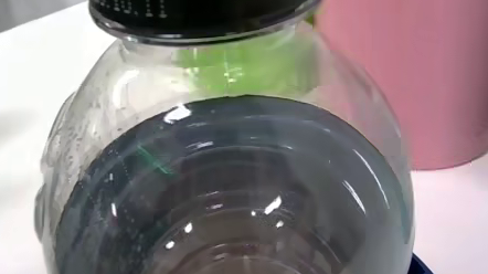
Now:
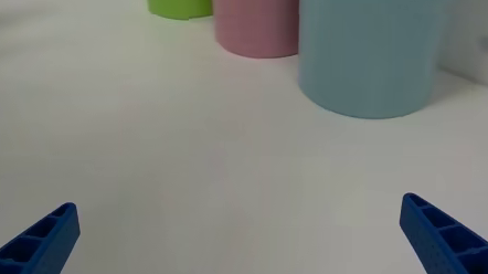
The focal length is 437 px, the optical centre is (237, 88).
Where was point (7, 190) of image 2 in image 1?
out of view
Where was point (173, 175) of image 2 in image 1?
out of view
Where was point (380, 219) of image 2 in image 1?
out of view
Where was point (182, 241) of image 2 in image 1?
out of view
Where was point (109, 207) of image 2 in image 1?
out of view
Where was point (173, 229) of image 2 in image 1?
out of view
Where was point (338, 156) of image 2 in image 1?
out of view
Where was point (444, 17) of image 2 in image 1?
out of view
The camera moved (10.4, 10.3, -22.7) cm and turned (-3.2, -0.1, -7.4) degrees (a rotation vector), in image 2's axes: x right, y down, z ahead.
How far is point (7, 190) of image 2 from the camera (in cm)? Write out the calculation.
In image 1: out of view, so can't triangulate
Estimated depth ≈ 38.3 cm
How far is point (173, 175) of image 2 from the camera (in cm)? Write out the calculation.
In image 1: out of view, so can't triangulate
Estimated depth ≈ 39.4 cm
